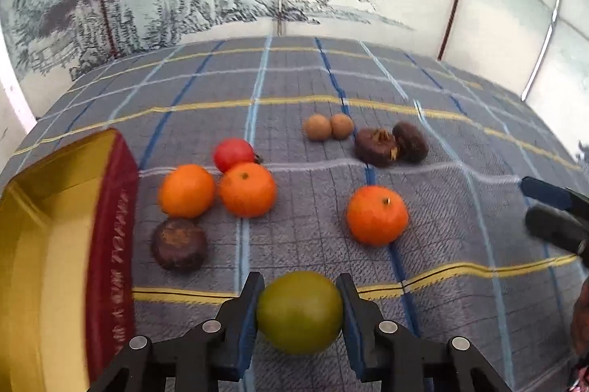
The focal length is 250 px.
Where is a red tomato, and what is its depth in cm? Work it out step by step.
Pixel: (233, 153)
Opposite edges: (212, 160), (251, 146)
Size in pixels = sqrt((251 - 212)^2 + (160 - 146)^2) = 41 px
Physical size: about 3.1 cm
Depth = focal length * physical size / size in pixels = 250 * 3.1 / 41 = 18.9 cm
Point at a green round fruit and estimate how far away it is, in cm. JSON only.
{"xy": [299, 312], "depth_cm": 9.5}
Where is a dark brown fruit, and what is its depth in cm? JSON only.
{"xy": [179, 244], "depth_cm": 13.5}
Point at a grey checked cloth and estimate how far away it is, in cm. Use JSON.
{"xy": [297, 78], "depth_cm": 31.1}
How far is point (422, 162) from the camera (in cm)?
21.8
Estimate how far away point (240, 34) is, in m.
0.538
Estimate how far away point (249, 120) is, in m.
0.243
